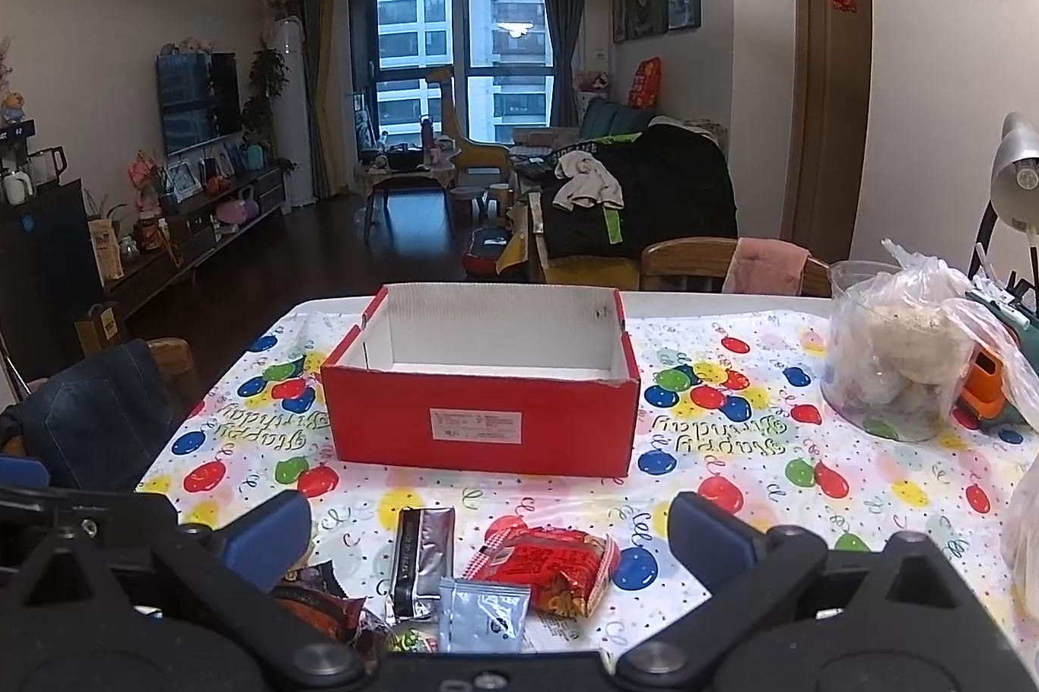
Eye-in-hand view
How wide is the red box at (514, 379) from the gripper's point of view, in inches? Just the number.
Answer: 10.9
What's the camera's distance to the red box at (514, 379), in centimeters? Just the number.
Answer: 47.1
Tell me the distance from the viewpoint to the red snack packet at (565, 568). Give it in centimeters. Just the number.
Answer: 36.2
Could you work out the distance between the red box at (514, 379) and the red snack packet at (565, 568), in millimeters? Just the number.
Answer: 168
